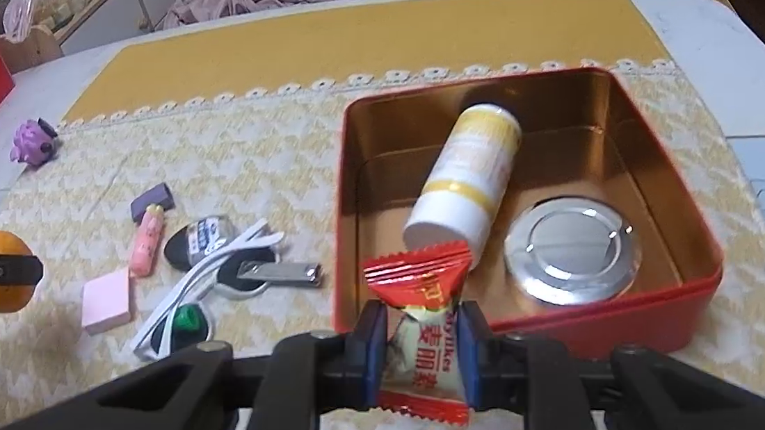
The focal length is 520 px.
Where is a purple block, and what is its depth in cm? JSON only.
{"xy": [151, 201], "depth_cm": 36.9}
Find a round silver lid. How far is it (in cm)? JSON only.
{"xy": [574, 256], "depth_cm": 26.3}
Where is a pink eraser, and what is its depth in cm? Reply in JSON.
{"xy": [108, 305], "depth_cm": 30.3}
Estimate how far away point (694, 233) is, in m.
0.24
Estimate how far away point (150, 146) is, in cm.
44.3
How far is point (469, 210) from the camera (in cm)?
27.3
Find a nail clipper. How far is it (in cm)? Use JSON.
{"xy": [282, 271], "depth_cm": 31.2}
